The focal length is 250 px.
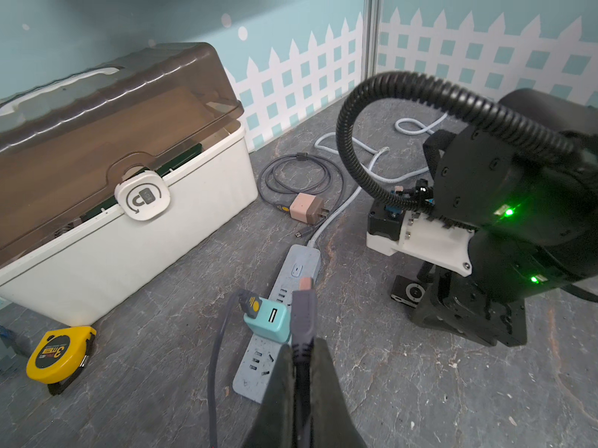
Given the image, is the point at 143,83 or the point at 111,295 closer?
the point at 143,83

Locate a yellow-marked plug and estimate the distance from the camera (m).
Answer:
(251, 307), 0.233 m

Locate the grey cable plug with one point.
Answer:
(304, 310)

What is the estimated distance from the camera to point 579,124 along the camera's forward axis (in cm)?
10.6

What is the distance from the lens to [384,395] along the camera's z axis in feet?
0.842

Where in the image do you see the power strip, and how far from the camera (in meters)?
[298,264], 0.332 meters

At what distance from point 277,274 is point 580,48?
66.7 cm

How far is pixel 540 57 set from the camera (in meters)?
0.490

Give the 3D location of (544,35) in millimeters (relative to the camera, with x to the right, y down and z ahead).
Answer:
(475, -342, 469)

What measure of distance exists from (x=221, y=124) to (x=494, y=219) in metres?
0.310

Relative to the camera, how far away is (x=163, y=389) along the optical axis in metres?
0.286

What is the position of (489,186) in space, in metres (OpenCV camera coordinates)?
(0.098, -0.018, 0.128)

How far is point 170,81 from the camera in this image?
0.277 meters

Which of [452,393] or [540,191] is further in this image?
[452,393]

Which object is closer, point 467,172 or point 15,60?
point 467,172

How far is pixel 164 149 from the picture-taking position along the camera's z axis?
0.965 ft

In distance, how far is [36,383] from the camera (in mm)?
307

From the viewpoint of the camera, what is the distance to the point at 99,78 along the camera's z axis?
283mm

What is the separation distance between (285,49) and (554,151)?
0.590 metres
